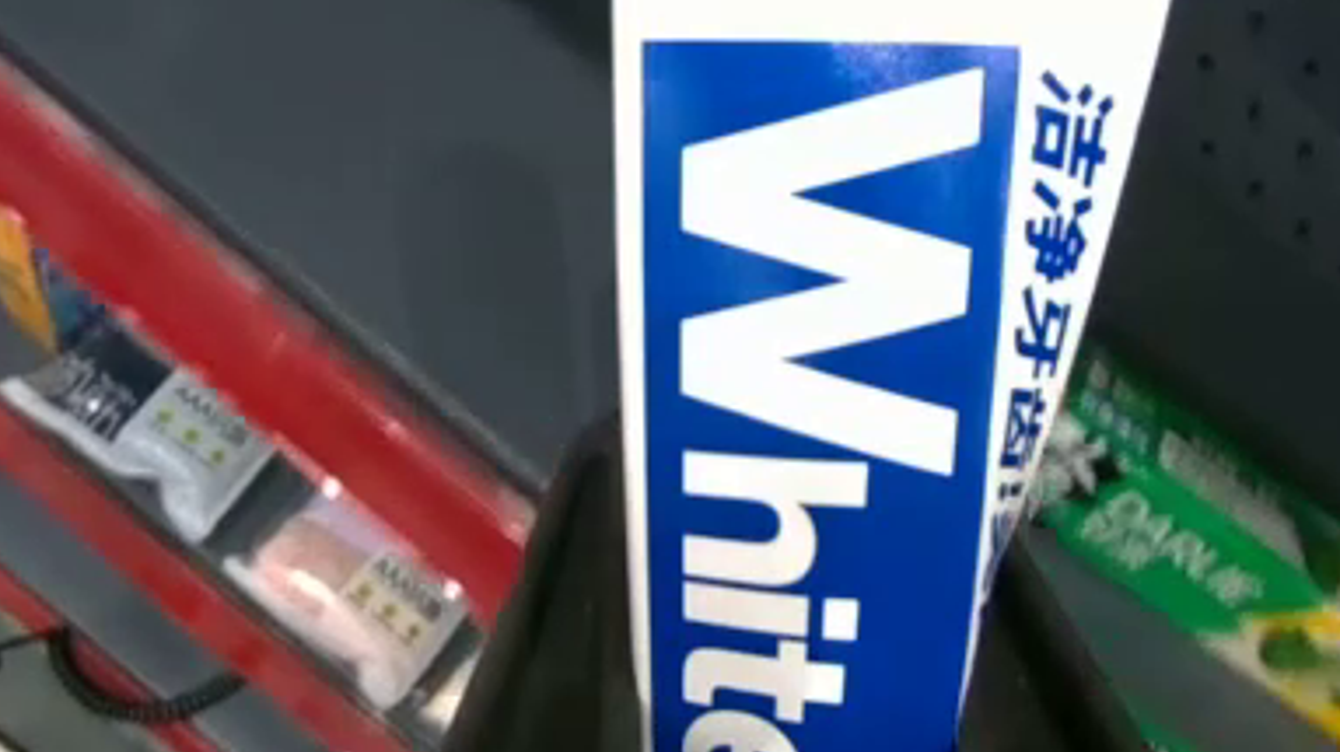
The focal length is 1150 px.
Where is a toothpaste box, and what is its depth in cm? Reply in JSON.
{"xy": [1166, 505], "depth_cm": 34.4}
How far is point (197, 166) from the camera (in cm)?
32.8
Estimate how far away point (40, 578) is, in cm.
103.5
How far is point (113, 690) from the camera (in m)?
1.051
